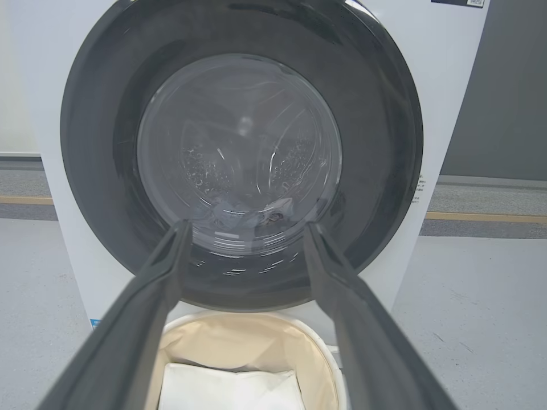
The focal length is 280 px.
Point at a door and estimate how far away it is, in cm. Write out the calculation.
Position in the image: (378, 142)
Endpoints: (62, 155), (421, 155)
Apparent size = 421 - 62 = 359 px
Physical size ~ 50.2 cm
Distance from the camera = focal length * physical size / apparent size = 280 * 50.2 / 359 = 39.2 cm
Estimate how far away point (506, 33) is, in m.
1.224
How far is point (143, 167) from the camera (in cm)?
44.1
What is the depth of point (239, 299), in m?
0.472
